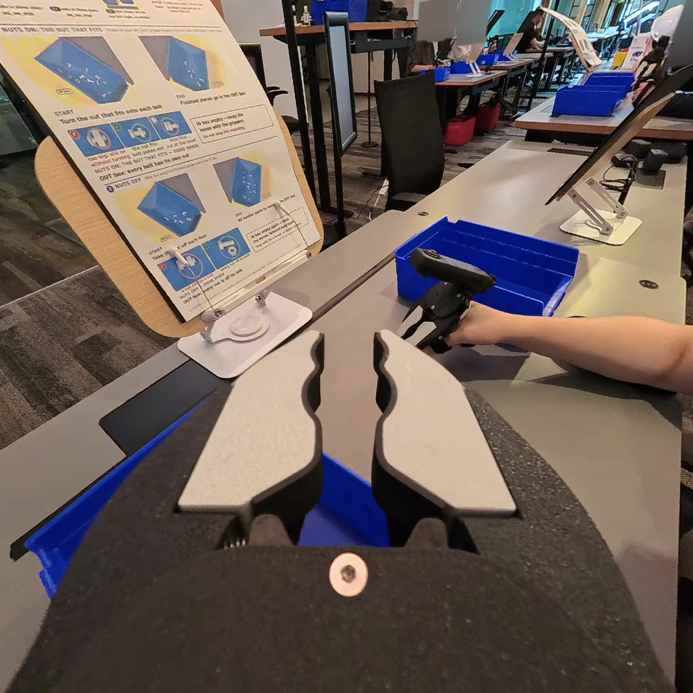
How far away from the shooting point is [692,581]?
13.52 inches

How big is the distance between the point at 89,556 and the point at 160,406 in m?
0.51

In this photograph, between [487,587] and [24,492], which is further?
[24,492]

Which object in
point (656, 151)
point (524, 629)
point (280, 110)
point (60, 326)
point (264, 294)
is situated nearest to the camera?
point (524, 629)

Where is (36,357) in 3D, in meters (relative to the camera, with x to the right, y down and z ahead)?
(-1.623, 0.062, 1.680)

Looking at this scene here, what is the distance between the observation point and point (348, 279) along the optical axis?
0.74 m

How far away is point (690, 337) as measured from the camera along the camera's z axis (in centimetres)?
40.8

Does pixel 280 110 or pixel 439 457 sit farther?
pixel 280 110

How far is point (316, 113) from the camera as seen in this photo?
240.7 cm

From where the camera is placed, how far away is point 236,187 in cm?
45.4

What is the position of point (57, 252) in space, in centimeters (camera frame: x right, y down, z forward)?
(-231.8, -74.6, 259.1)

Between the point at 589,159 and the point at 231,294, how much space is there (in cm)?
84.9

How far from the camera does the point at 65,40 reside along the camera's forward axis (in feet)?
1.08

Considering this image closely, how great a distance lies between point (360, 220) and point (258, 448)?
2.86 m

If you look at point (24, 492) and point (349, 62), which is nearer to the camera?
point (24, 492)

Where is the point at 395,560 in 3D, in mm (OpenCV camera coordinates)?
(8, 35, 50)

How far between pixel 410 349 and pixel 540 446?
0.41 m

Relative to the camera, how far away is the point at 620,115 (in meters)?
1.62

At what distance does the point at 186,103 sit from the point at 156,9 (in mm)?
110

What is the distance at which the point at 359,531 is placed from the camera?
1.152 feet

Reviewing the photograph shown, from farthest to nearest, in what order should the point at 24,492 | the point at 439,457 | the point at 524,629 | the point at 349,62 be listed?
the point at 349,62 → the point at 24,492 → the point at 439,457 → the point at 524,629

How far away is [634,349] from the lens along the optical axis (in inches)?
16.79

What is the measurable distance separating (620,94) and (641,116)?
4.282 ft
